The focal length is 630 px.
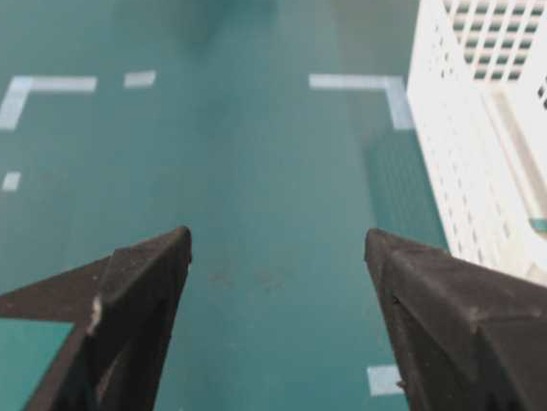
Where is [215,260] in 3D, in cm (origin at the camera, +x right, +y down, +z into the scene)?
(-4.0, 3.8, 43.4)

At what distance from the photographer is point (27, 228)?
44.3cm

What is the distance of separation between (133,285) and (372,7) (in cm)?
60.9

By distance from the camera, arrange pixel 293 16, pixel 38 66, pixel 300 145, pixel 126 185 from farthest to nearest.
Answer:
pixel 293 16, pixel 38 66, pixel 300 145, pixel 126 185

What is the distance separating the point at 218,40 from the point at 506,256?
37.4cm

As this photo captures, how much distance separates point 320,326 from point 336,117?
0.683ft

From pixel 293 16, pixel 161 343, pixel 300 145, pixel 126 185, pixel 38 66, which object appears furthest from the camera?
pixel 293 16

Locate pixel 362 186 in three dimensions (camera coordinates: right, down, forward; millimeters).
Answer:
(69, -15, 489)

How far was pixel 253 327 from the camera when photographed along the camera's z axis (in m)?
0.40

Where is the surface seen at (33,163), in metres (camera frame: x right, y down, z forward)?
(-0.187, -0.033, 0.485)

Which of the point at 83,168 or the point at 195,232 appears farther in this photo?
the point at 83,168

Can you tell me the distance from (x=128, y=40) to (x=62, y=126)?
0.13m

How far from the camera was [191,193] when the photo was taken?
47.4 centimetres

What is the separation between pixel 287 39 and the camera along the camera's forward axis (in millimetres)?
614

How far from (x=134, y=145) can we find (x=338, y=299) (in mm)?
210

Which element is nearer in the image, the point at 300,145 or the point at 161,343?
the point at 161,343

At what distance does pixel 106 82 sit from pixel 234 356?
29.1 cm

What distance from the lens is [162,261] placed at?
12.7cm

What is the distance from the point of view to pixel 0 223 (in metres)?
0.45

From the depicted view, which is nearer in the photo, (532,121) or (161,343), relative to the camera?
(161,343)

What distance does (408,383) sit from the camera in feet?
0.41

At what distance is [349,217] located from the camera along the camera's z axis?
46.7 cm

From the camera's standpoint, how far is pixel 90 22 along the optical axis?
0.61 m
